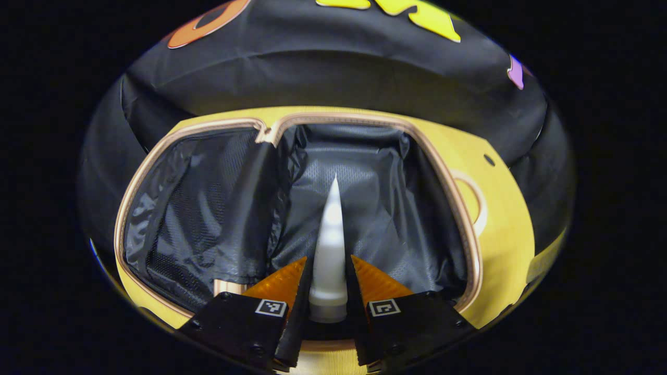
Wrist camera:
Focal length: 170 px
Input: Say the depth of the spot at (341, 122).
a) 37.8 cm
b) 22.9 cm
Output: b) 22.9 cm
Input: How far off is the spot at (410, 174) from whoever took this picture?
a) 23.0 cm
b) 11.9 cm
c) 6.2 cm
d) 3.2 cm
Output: a) 23.0 cm
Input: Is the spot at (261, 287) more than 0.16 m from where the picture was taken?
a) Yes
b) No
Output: b) No
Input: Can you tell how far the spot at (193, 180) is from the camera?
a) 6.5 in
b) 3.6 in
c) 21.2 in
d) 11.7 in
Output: a) 6.5 in
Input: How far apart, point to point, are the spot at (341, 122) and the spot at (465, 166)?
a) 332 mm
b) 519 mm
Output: a) 332 mm
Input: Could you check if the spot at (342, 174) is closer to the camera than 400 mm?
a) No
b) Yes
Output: b) Yes
